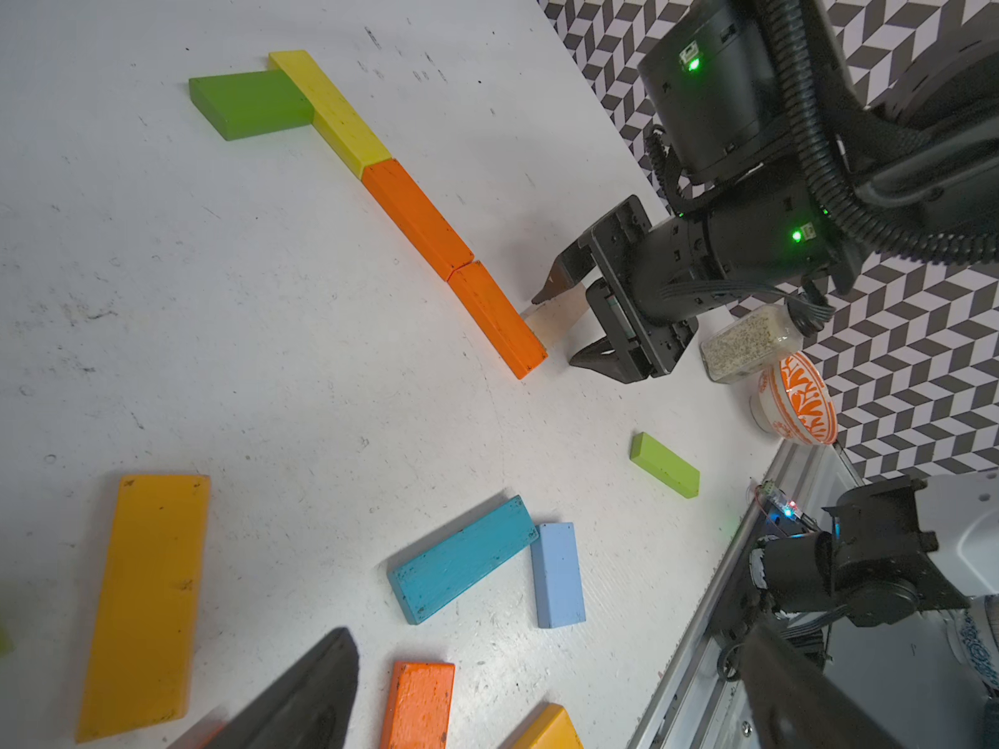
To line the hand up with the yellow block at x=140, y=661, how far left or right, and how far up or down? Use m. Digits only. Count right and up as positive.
[-0.149, -0.069]
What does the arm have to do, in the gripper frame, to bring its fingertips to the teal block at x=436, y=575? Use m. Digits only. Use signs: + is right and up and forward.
[-0.051, -0.099, 0.102]
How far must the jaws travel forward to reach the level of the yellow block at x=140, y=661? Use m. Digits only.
0.038
